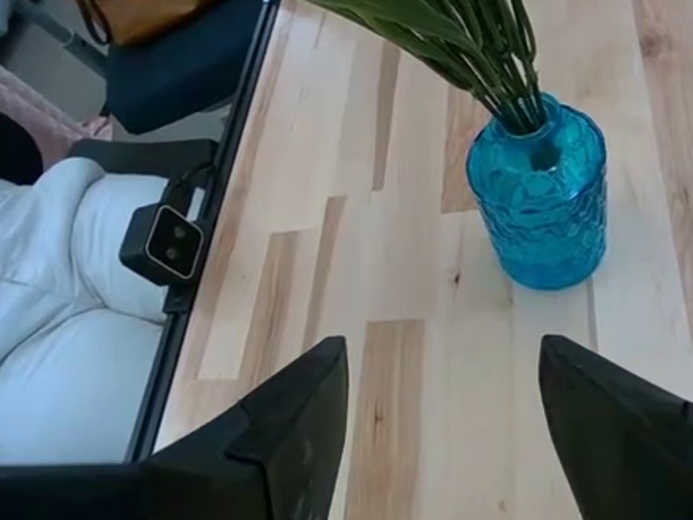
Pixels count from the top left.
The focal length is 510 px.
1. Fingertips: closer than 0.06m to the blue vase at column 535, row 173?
No.
